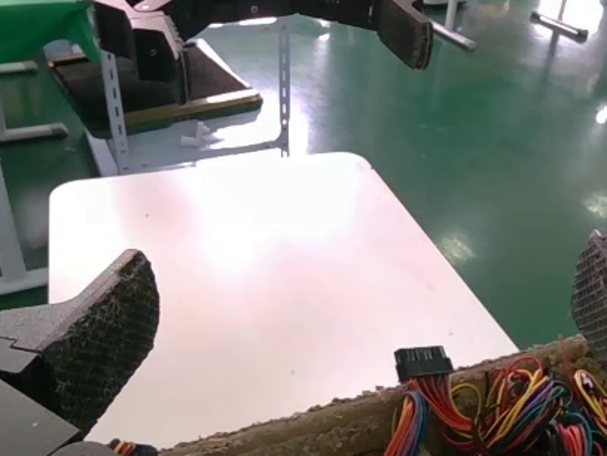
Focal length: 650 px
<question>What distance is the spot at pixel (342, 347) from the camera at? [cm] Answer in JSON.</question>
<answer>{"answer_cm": 71.9}</answer>
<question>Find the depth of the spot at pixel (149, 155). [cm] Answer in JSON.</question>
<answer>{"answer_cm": 151.6}</answer>
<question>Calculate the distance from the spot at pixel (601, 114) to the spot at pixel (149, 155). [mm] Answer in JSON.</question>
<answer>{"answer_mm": 1922}</answer>
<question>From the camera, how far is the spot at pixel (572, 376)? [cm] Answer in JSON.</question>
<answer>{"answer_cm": 42.1}</answer>
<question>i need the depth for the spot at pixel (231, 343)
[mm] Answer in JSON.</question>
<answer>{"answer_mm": 721}</answer>
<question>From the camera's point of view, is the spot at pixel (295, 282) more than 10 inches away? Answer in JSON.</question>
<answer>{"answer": true}</answer>
